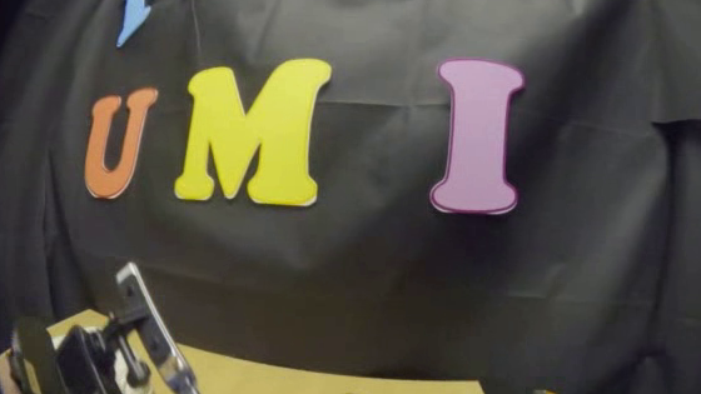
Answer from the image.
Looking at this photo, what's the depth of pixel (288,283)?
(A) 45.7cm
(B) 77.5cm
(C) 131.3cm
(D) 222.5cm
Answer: B
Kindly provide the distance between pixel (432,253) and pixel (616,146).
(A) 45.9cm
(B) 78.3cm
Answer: A
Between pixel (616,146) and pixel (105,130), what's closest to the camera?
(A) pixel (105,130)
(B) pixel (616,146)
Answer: B
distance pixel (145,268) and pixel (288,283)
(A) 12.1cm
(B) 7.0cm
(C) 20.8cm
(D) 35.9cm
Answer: D
